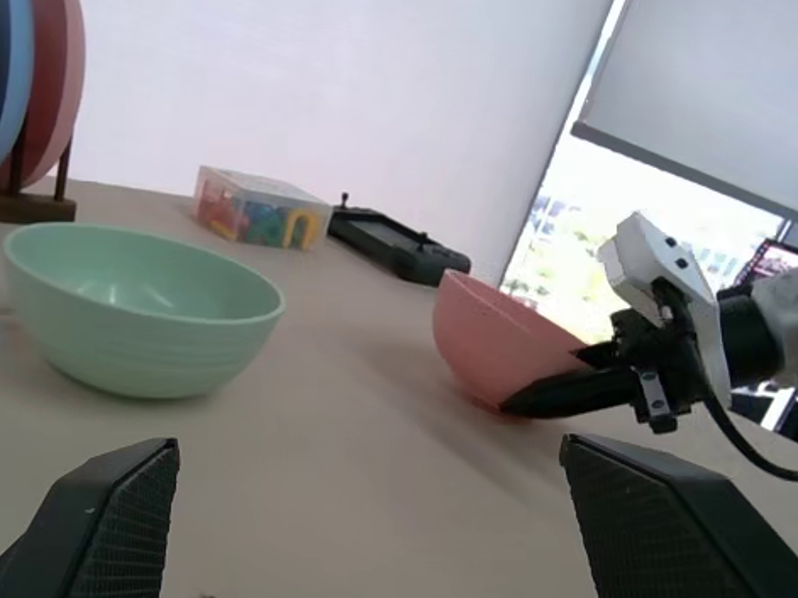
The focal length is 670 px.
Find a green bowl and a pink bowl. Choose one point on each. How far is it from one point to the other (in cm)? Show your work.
Green bowl: pixel (139, 314), depth ~ 27.8 cm
Pink bowl: pixel (497, 346), depth ~ 40.4 cm
Difference in the image plane ~ 18.2 cm
Depth difference = 40.4 - 27.8 = 12.6 cm
Total distance = sqrt(difference in the image plane**2 + depth difference**2) = sqrt(18.2**2 + 12.6**2) = 22.1 cm
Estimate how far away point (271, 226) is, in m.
0.70
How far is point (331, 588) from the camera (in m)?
0.23
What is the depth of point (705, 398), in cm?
33.2
